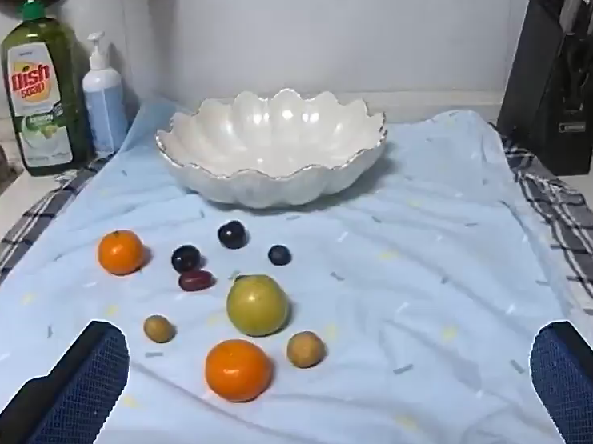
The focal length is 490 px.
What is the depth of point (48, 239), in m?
0.485
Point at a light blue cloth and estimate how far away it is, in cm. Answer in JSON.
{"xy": [418, 440], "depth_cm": 27.6}
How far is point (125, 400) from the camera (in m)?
0.302
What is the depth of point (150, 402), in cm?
30.2
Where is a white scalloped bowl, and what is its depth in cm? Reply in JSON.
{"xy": [253, 151], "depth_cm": 68.9}
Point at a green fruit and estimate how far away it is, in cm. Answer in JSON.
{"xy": [258, 306], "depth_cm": 36.7}
